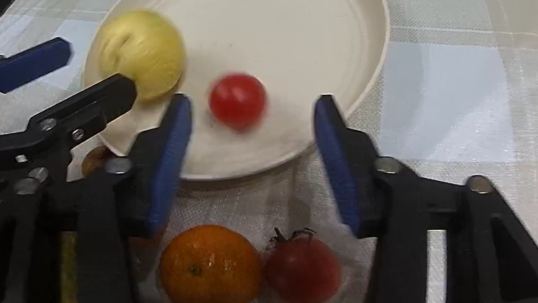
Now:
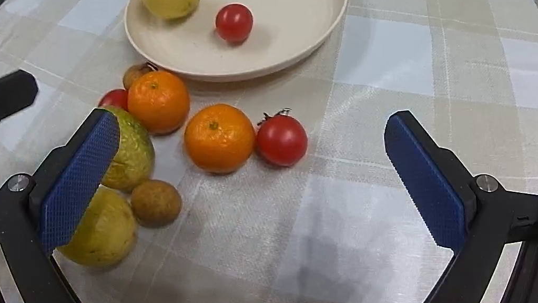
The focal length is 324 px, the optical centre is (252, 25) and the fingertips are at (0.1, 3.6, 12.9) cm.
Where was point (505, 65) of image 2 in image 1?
out of view
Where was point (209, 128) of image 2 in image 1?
[190, 272]
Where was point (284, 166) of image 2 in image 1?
[308, 300]
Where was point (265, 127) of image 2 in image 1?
[276, 255]
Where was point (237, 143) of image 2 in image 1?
[236, 285]
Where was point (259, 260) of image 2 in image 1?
out of view
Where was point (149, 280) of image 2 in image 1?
out of view
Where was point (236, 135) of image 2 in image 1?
[232, 275]
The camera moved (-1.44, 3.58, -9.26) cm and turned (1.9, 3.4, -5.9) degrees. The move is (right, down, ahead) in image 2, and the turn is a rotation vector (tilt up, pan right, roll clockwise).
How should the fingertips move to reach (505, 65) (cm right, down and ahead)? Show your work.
Same point in image 1: out of view, so can't triangulate
Depth ~ 22.2 cm
Right of the camera ~ 22.6 cm
Down from the camera ~ 3.5 cm
From the fingertips = (right, down, depth) - fingertips = (22.6, 3.5, 22.2) - (0.1, 3.6, 12.9) = (22.5, -0.1, 9.3) cm
Between the fingers? no
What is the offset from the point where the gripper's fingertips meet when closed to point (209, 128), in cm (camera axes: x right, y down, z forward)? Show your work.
Same point in image 1: (190, 272)
Lens distortion: too large to triangulate
Depth ~ 18.6 cm
Right of the camera ~ -2.6 cm
Down from the camera ~ 6.2 cm
From the fingertips = (right, down, depth) - fingertips = (-2.6, 6.2, 18.6) - (0.1, 3.6, 12.9) = (-2.7, 2.6, 5.7) cm
Between the fingers? no
